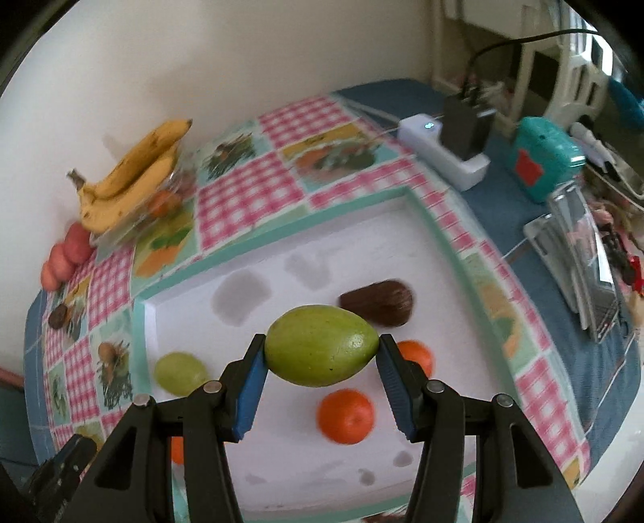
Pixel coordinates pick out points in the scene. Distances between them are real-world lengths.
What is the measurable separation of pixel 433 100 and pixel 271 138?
0.288 meters

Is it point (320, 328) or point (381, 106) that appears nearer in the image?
point (320, 328)

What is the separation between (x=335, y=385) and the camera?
0.171 metres

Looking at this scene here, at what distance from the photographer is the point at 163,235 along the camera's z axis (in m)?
0.272

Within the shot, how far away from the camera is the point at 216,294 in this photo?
21.9 cm

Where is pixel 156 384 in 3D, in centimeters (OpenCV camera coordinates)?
(-16.1, 10.5, 18.6)

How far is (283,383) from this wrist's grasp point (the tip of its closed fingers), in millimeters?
75

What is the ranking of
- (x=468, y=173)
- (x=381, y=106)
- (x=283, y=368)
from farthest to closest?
(x=381, y=106) → (x=468, y=173) → (x=283, y=368)

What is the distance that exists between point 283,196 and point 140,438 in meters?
0.241

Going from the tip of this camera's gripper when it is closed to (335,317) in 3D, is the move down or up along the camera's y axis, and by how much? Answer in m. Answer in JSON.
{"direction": "up", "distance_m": 0.019}

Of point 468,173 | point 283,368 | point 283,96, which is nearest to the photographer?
point 283,368

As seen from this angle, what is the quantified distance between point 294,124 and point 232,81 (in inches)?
5.37

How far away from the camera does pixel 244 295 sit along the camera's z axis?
0.214 meters

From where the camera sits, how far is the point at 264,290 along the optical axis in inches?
8.38

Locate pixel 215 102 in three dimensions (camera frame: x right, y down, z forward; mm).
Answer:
(-174, -287, 305)

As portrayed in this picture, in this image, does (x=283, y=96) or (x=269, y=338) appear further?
(x=283, y=96)

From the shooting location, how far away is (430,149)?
23.1 centimetres

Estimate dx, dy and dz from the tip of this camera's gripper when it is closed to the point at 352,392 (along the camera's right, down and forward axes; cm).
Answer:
(2.0, 3.8, 1.8)

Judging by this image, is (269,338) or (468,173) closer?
(269,338)

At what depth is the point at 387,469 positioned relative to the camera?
13.8cm

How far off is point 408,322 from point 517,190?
221mm

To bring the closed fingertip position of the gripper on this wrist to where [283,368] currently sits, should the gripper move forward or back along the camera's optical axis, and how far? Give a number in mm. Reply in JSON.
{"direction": "back", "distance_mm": 30}

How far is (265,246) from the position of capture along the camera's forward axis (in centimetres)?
21.4

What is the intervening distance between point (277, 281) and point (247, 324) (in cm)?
4.5

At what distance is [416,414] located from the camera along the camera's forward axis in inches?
2.58

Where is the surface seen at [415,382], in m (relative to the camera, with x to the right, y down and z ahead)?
(0.033, 0.037, 0.076)

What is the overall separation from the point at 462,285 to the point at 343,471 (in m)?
0.169
